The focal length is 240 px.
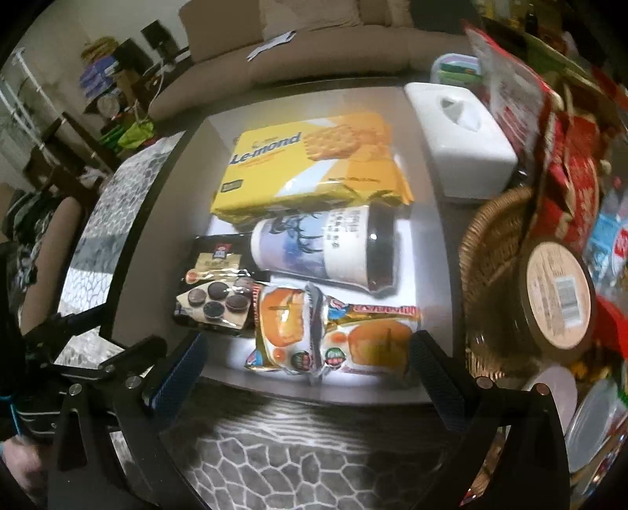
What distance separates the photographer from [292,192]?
246 millimetres

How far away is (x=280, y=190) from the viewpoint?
0.252 m

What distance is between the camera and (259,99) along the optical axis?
29.4 cm

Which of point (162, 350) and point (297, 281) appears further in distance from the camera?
point (297, 281)

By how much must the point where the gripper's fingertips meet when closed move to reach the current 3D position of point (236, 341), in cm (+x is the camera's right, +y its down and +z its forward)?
(-8.2, 5.3, 12.1)

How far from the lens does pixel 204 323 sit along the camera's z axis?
0.233 m

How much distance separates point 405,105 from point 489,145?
0.118 m

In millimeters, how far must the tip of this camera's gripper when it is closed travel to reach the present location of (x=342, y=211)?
124

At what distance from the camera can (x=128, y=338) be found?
0.179m

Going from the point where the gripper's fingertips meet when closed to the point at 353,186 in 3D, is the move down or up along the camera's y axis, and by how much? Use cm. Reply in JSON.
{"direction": "up", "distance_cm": 11.1}

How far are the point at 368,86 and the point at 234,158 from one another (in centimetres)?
21.1

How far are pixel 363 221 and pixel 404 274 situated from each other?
0.082 meters

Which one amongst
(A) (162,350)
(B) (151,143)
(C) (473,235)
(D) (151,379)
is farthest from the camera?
(B) (151,143)

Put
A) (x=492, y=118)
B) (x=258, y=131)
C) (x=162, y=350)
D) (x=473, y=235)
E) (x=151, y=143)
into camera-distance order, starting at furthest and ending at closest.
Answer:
(x=151, y=143) > (x=258, y=131) > (x=492, y=118) > (x=473, y=235) > (x=162, y=350)

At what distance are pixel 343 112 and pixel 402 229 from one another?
0.611 feet

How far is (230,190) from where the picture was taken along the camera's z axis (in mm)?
275

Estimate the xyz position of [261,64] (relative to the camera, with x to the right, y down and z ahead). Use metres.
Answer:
(-0.192, -0.791, 0.723)

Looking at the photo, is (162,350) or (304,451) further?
(304,451)

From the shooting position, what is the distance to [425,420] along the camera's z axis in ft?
0.580

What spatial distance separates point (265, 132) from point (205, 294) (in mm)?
239

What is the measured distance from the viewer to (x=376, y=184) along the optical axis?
0.745 ft

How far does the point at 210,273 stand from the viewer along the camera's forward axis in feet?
0.838

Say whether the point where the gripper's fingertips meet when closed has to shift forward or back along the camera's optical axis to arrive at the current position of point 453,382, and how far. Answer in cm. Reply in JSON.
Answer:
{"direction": "back", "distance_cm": 6.2}

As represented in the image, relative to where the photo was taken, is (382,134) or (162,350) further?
(382,134)

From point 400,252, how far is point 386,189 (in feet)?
0.233

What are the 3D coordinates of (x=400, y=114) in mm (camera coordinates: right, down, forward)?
(122, -197, 264)

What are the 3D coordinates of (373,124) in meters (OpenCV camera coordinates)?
(0.082, -0.175, 0.266)
